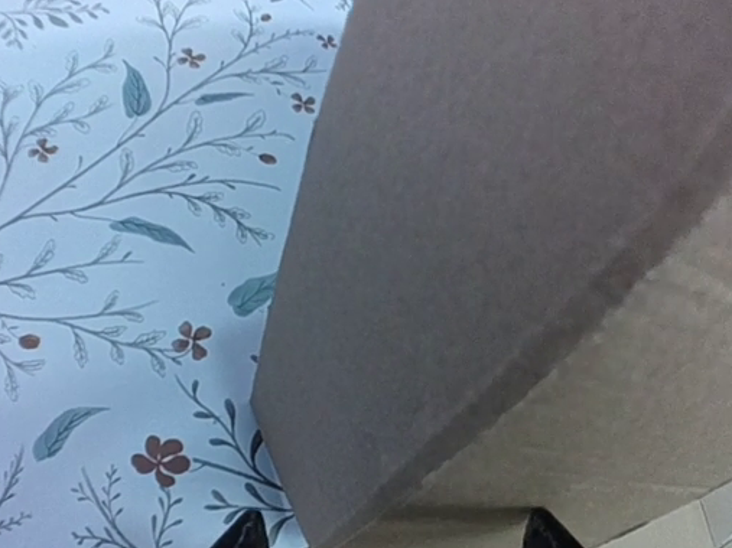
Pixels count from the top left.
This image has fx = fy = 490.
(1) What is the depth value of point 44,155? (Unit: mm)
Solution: 172
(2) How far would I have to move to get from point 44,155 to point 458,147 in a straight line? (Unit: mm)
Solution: 185
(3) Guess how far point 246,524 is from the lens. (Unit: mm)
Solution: 84
